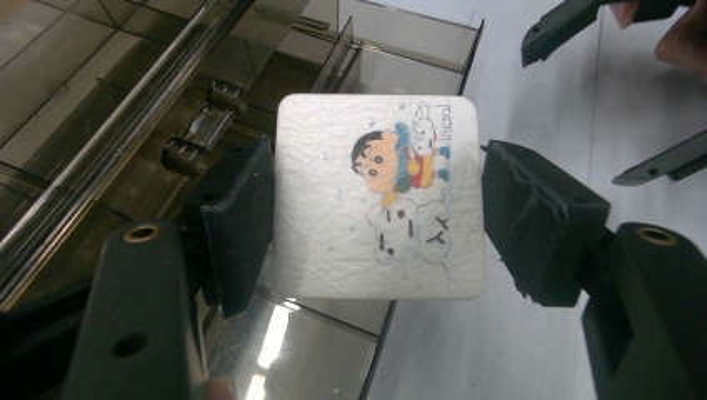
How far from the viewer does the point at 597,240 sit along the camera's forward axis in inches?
2.99

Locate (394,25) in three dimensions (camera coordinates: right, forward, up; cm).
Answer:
(2.2, 19.1, 9.3)

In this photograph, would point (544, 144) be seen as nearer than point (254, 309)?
No

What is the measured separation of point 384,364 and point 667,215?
186mm

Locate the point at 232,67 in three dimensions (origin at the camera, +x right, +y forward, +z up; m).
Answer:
(-0.043, 0.127, 0.047)

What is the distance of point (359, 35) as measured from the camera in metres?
0.204

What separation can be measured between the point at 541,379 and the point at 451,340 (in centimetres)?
4.5

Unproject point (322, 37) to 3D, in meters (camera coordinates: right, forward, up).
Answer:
(-0.018, 0.210, 0.095)

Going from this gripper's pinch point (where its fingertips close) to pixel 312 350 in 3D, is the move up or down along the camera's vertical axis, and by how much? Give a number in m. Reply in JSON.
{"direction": "down", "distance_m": 0.076}

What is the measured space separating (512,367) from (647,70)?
23.4 cm

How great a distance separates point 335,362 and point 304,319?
2.5 centimetres

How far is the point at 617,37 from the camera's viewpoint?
10.65 inches

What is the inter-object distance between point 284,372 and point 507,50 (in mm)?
255

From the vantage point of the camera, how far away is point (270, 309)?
7.02 inches

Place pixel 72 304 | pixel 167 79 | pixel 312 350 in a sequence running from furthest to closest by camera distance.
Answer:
1. pixel 312 350
2. pixel 167 79
3. pixel 72 304

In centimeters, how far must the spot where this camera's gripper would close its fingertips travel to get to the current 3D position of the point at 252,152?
3.5

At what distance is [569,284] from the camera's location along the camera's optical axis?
0.264ft

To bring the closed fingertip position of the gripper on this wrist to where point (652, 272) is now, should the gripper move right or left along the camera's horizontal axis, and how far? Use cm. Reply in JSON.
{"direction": "right", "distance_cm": 4.8}

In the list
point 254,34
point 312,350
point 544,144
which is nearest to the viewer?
point 254,34

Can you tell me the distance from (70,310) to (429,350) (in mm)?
147

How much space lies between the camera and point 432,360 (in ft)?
0.560

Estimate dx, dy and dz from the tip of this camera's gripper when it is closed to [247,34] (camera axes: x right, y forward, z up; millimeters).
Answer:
(-43, 21, 55)

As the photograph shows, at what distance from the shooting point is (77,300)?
6.9cm

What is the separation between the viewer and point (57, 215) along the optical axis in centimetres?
9.1

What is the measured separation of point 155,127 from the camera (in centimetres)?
10.8

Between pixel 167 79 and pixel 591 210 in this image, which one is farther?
pixel 167 79
